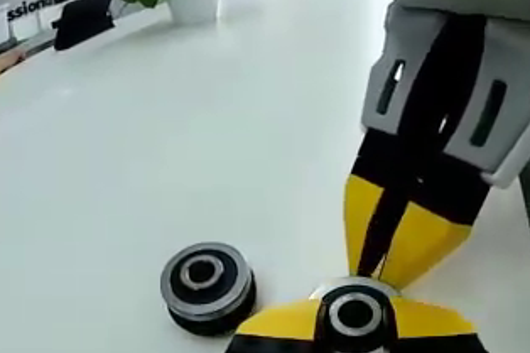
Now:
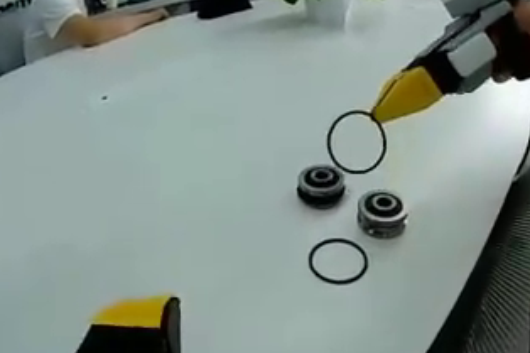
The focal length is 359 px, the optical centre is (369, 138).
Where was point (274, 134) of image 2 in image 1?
[124, 190]
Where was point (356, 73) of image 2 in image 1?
[236, 70]
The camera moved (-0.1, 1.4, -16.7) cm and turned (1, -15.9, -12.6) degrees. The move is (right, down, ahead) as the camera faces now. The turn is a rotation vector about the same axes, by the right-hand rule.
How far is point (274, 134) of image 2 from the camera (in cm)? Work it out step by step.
Same point in image 1: (124, 190)
Lens distortion: too large to triangulate
Depth by eye ≈ 41.5 cm
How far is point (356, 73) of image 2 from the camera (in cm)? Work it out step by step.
Same point in image 1: (236, 70)
Lens distortion: too large to triangulate
Depth by eye ≈ 61.6 cm
